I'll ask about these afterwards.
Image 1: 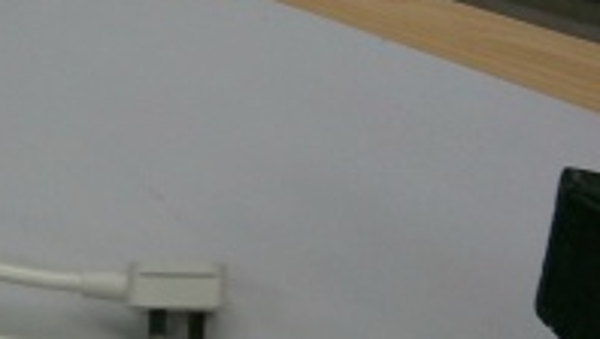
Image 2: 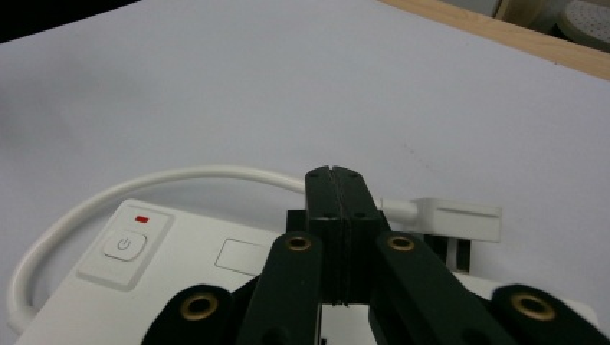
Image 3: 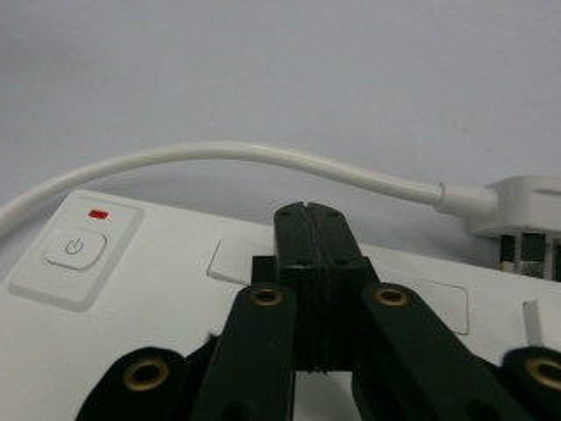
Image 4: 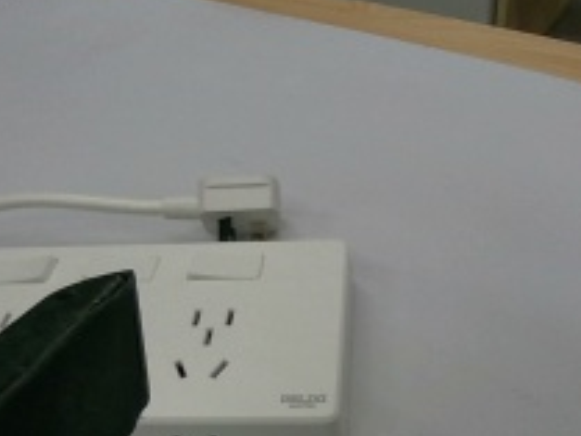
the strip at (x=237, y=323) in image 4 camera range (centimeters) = 22.4
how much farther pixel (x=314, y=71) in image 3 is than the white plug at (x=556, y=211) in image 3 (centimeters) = 10.6
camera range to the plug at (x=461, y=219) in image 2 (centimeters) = 13.5
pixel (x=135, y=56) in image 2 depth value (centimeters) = 29.6
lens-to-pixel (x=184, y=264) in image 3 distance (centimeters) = 11.5
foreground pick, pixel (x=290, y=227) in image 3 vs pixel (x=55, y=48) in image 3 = pixel (x=290, y=227) in image 3
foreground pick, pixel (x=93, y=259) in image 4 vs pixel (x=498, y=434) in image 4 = pixel (x=498, y=434) in image 4
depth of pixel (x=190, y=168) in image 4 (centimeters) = 34.8
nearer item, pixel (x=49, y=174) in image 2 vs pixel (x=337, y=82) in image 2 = pixel (x=49, y=174) in image 2
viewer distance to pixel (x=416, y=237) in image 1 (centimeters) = 29.3
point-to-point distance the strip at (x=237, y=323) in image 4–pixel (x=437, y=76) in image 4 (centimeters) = 24.6
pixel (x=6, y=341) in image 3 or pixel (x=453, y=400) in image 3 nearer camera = pixel (x=453, y=400) in image 3
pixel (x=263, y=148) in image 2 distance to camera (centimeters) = 21.2
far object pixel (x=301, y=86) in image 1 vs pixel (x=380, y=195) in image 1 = pixel (x=301, y=86) in image 1
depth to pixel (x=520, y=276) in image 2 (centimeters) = 15.2
